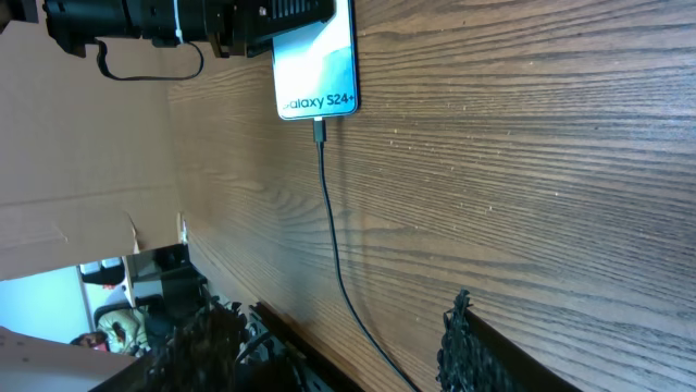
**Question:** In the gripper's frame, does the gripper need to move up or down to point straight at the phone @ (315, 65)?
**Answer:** up

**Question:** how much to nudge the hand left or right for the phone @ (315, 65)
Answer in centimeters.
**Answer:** 3.0 to the left

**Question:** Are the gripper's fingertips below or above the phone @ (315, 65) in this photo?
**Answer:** below

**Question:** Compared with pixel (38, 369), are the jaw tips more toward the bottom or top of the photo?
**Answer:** top

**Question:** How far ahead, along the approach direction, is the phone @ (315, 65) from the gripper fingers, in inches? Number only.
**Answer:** 11.1

